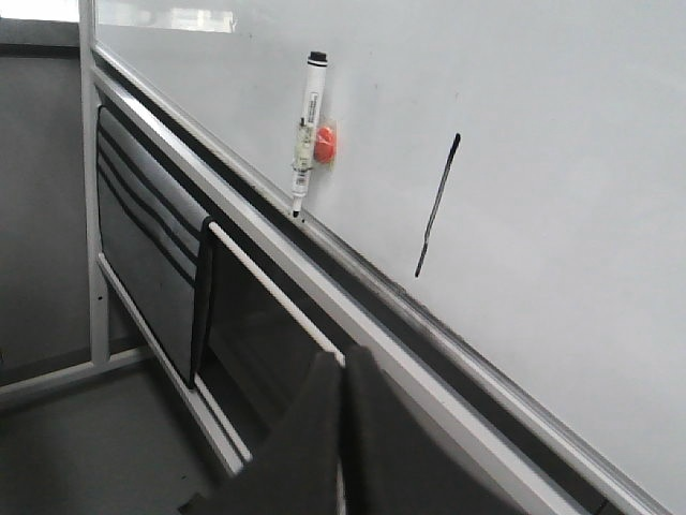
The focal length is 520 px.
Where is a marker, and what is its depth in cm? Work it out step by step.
Position in the image: (306, 138)
Edge pixels: (294, 217), (319, 51)
Size in pixels = √((319 - 294)² + (217 - 51)²) = 168 px
Physical size ≈ 13.8 cm
Distance = focal length · physical size / size in pixels = 520 · 13.8 / 168 = 42.7 cm
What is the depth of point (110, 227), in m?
0.96
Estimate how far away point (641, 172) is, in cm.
25.2
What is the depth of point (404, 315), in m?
0.39
